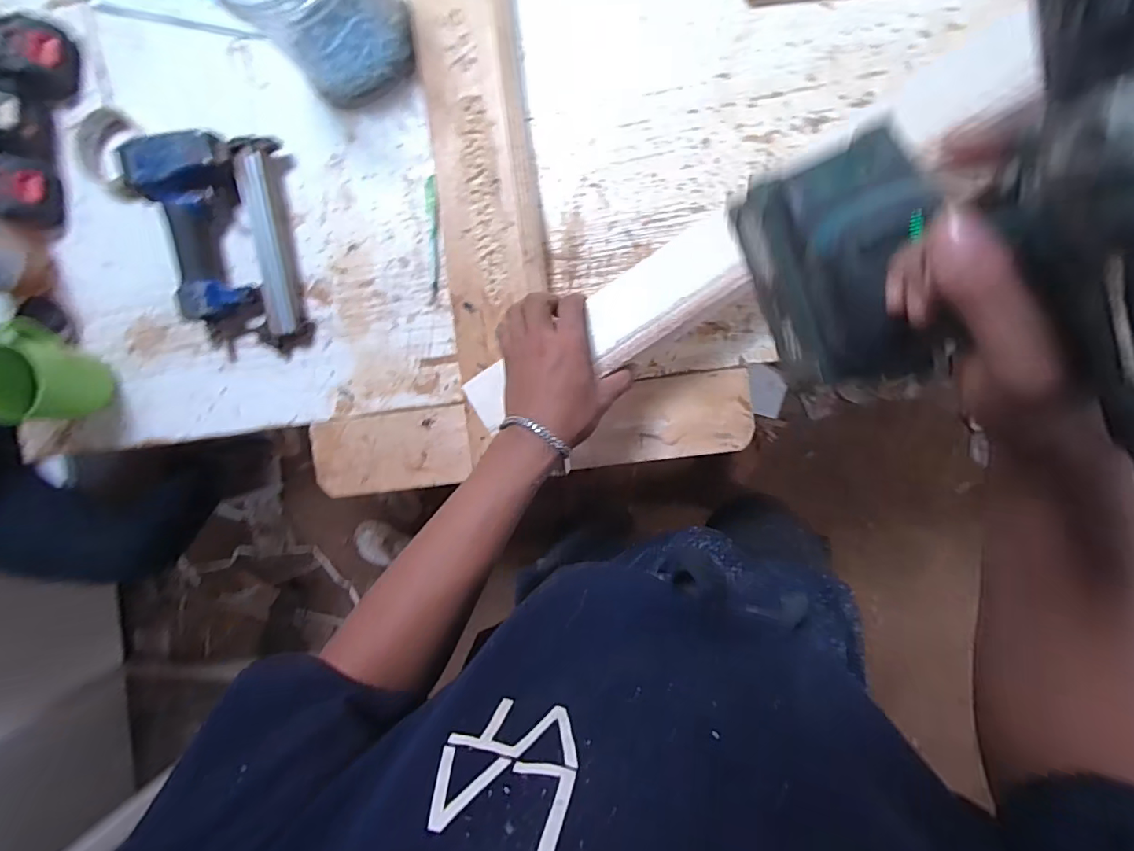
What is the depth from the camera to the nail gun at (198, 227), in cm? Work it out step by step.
Edge pixels: (214, 132), (215, 343)
Real size across the view: about 22.9 cm
Apparent size = sqrt((215 - 214)^2 + (343 - 132)^2) = 211 px
Focal length: about 530 px
Distance from the camera = focal length * real size / apparent size = 530 * 22.9 / 211 = 57.5 cm
